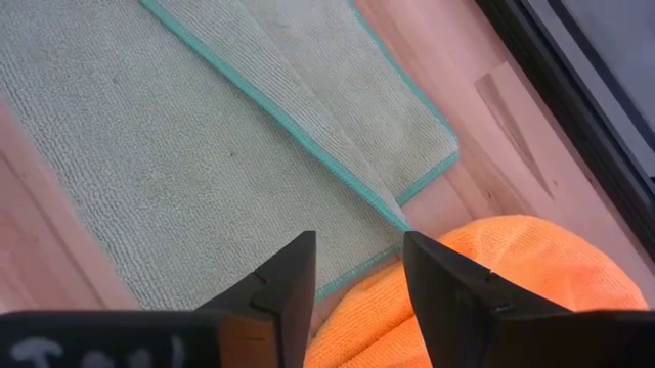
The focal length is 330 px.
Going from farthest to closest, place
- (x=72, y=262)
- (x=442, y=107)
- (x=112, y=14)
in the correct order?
1. (x=442, y=107)
2. (x=112, y=14)
3. (x=72, y=262)

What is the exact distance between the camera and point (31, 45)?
18.4cm

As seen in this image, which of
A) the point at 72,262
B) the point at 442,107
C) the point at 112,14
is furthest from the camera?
the point at 442,107

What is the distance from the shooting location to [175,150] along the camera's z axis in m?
0.19

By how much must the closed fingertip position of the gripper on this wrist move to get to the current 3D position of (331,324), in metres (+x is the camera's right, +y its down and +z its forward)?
(-0.009, 0.060, 0.078)

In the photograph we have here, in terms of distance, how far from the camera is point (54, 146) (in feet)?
0.58

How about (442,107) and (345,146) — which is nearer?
(345,146)

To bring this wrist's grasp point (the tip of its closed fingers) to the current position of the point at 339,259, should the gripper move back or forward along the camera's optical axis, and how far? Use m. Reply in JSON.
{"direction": "forward", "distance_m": 0.093}

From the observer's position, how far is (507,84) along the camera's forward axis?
25.5cm

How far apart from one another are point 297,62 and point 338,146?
62 mm

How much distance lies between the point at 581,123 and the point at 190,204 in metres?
0.28

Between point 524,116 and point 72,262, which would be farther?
point 524,116

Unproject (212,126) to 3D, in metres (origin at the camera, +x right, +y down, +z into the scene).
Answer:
(-0.070, -0.036, 0.199)

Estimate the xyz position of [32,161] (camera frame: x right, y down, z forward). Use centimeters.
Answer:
(-15.7, -1.3, 17.4)

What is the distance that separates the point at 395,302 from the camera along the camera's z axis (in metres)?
0.19

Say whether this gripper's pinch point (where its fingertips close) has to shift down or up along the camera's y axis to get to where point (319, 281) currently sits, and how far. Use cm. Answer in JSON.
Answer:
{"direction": "down", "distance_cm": 3.8}

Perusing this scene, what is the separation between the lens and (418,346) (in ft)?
0.60

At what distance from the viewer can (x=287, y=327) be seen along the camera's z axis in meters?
0.07

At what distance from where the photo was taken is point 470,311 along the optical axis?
6.5cm

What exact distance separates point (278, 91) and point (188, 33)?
6.5 centimetres

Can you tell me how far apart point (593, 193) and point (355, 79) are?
0.20 metres

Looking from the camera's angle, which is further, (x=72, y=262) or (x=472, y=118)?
(x=472, y=118)

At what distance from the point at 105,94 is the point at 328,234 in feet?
0.50

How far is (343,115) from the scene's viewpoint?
219 mm

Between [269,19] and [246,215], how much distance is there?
13.0 cm

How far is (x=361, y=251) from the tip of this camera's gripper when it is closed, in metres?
0.10

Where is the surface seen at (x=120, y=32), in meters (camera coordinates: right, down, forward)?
(-0.124, -0.092, 0.196)
